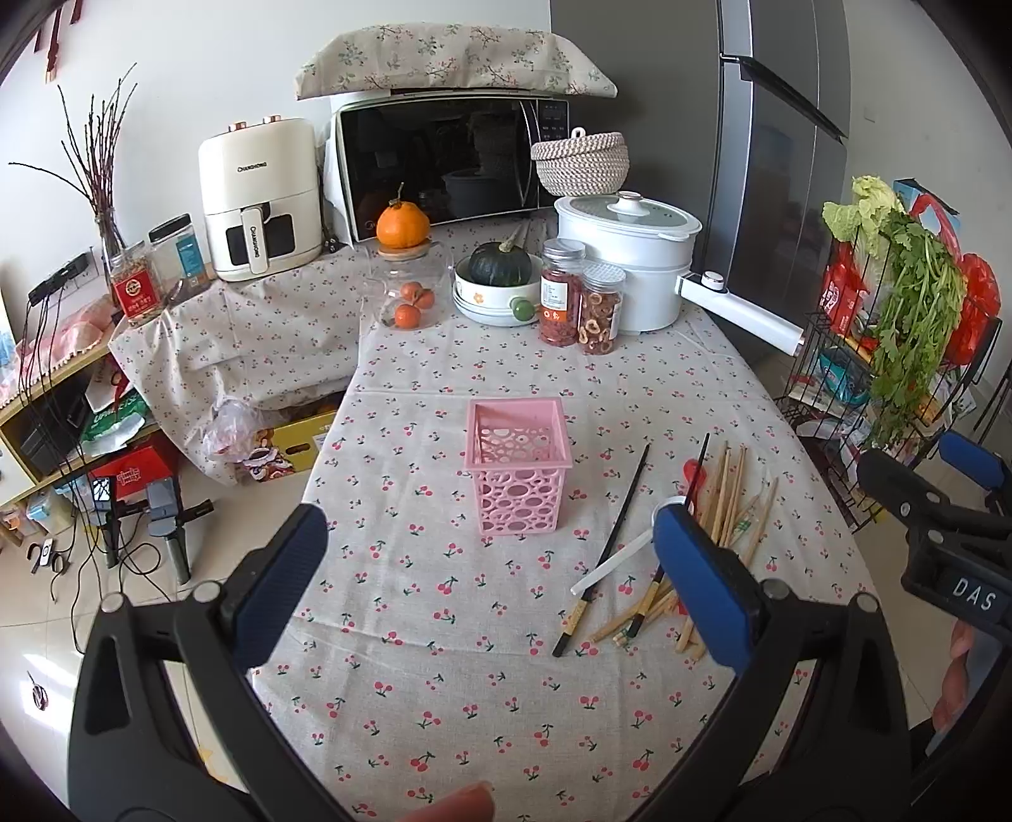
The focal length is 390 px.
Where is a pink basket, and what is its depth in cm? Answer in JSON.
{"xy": [507, 489], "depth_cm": 28.9}
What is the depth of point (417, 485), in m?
0.380
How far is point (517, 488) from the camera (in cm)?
29.1
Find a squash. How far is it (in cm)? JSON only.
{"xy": [402, 226], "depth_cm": 51.4}
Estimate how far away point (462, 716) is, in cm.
20.7
